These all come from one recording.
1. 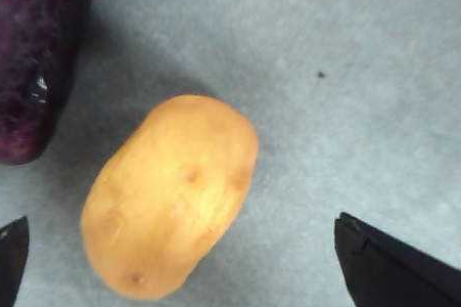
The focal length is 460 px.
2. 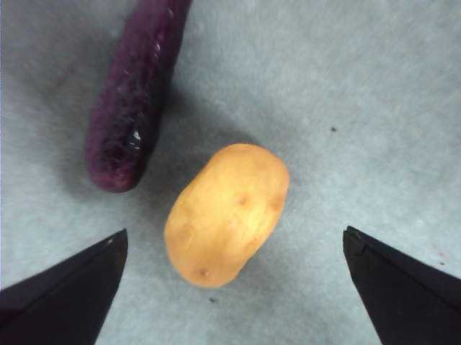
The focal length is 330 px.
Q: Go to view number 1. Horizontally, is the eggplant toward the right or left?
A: left
